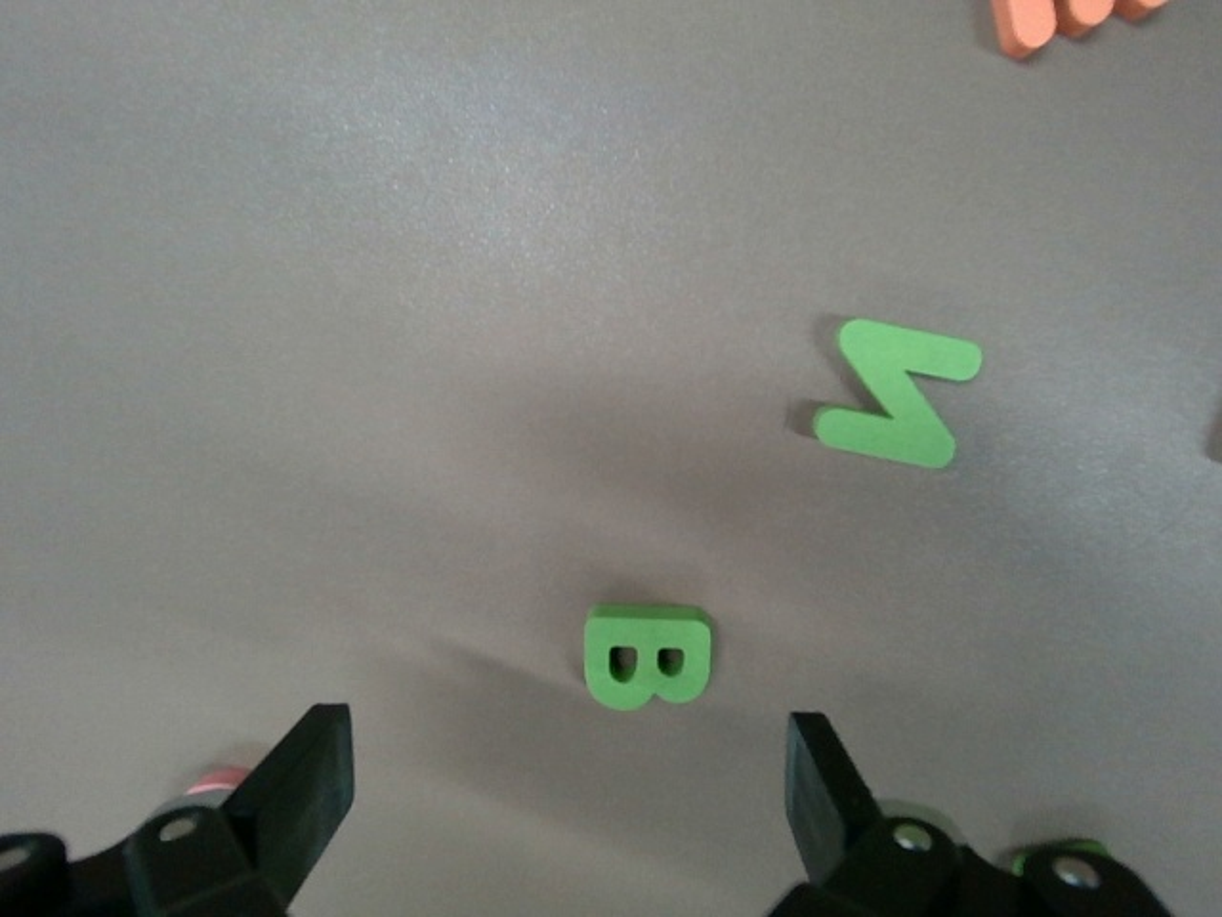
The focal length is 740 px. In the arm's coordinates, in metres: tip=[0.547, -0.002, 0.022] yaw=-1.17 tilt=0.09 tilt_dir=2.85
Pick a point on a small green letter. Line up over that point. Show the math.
Small green letter: pixel (646, 650)
Going straight down, the gripper lands at: (584, 686)
Offset right in the image ≈ 0.017 m
Offset up in the image ≈ 0.014 m
Image right, in the arm's axes = (cos(yaw), sin(yaw)) = (cos(-1.17), sin(-1.17)) = (0.390, -0.921)
Image up, in the arm's axes = (-sin(yaw), cos(yaw)) = (0.921, 0.390)
Move = offset right · image right + offset up · image up = 0.017 · (0.390, -0.921) + 0.014 · (0.921, 0.390) = (0.020, -0.010) m
New position = tip + move = (0.547, -0.002) + (0.020, -0.010) = (0.567, -0.012) m
Length of the move = √(0.020² + (-0.010)²) = 0.022 m
Lined up already (within 0.02 m)? 0.022 ≥ 0.02, so no
